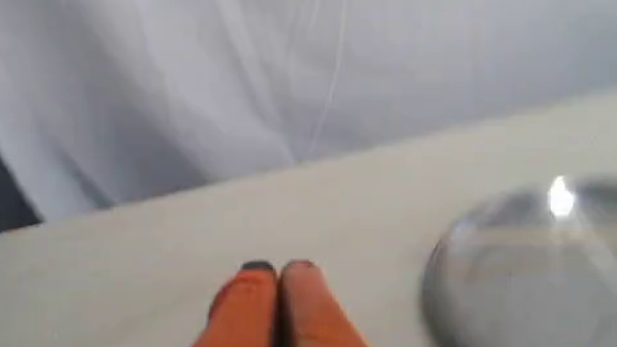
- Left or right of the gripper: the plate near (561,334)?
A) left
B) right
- B
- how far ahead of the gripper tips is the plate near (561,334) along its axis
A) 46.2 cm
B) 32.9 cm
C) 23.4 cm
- C
